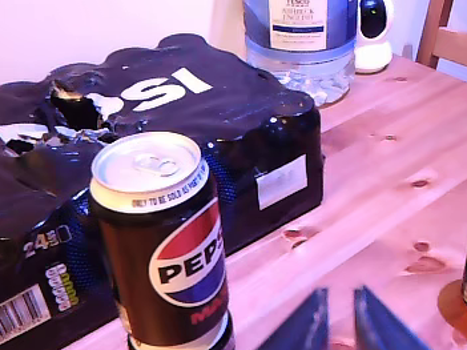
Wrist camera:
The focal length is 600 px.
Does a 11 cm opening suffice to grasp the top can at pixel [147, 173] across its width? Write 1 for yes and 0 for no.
1
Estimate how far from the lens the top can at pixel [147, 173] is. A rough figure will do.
0.30 m or so.
